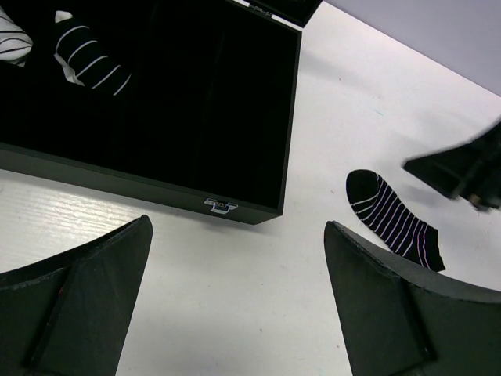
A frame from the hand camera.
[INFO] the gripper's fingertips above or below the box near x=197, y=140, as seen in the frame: below
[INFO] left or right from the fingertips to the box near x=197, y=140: left
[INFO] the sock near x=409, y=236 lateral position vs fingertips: 9.9in right
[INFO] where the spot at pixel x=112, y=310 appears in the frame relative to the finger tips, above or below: below
